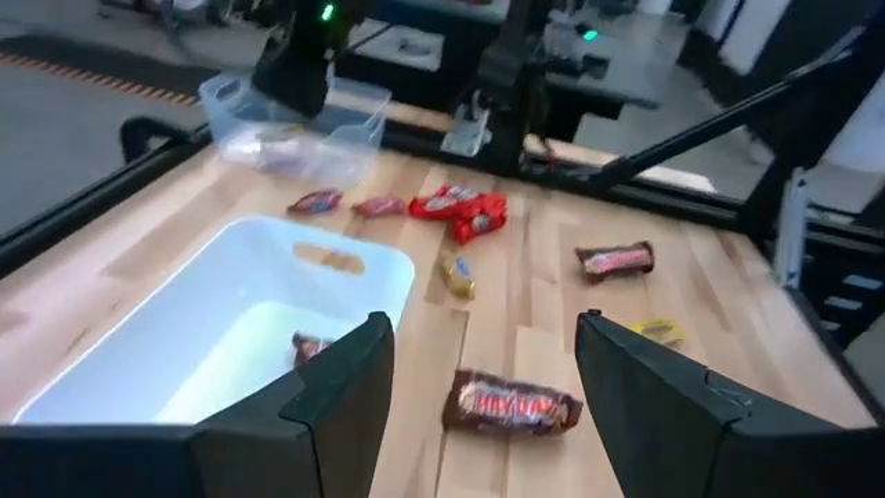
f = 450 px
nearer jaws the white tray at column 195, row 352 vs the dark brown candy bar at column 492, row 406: The dark brown candy bar
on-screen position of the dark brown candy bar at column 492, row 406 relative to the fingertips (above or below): Below
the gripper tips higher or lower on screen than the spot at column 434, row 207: Lower
